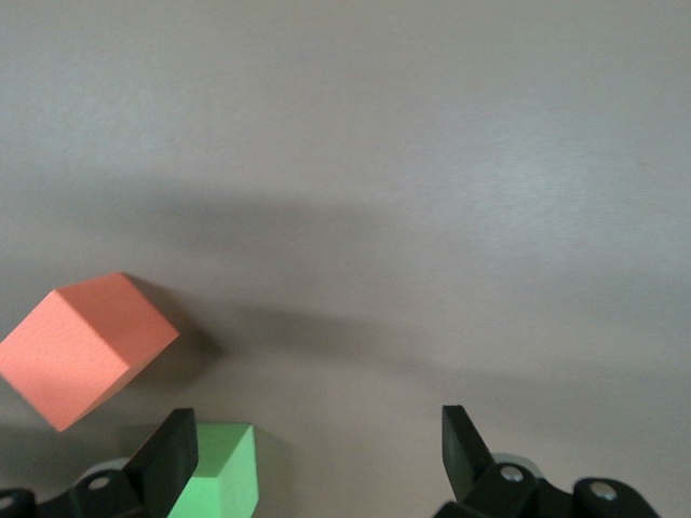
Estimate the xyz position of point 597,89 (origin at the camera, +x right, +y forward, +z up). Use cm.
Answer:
(15.0, 24.8, 10.3)

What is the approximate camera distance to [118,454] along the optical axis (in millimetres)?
301

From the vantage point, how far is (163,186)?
0.273 meters

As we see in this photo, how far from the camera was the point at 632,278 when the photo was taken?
0.857 ft

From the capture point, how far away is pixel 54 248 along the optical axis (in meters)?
0.283

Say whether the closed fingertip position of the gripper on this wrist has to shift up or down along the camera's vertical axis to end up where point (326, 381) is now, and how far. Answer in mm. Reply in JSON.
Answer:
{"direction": "down", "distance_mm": 22}

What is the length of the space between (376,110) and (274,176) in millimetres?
76

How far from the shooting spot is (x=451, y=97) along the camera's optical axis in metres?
0.255

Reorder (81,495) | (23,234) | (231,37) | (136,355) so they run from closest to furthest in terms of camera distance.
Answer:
(81,495) < (136,355) < (231,37) < (23,234)

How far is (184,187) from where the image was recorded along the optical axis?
0.893 ft

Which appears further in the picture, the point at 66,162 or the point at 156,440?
the point at 66,162

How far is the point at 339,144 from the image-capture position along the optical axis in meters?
0.262

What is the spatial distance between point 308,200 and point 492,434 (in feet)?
0.654

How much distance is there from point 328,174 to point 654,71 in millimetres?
203

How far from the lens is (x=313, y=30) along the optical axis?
255mm

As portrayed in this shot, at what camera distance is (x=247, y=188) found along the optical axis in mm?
270

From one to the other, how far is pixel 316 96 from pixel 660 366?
0.917 feet

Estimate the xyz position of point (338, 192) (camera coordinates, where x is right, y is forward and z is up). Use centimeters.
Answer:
(-0.6, 26.6, 4.3)

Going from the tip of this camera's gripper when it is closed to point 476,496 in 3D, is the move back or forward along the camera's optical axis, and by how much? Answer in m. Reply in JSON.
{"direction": "back", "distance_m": 0.068}

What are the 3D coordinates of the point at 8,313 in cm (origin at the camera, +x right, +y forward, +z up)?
(-23.9, 29.1, -3.7)

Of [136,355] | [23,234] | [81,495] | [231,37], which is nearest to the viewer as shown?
[81,495]

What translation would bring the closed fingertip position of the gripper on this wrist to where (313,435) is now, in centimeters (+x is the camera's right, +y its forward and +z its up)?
(-1.3, 12.5, -6.1)

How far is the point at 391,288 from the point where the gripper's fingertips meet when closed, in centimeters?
12.2

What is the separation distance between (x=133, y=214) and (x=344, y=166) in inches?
5.68

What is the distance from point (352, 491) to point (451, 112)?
0.864 ft

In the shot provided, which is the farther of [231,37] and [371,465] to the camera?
[371,465]

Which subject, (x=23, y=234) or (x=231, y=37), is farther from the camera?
(x=23, y=234)
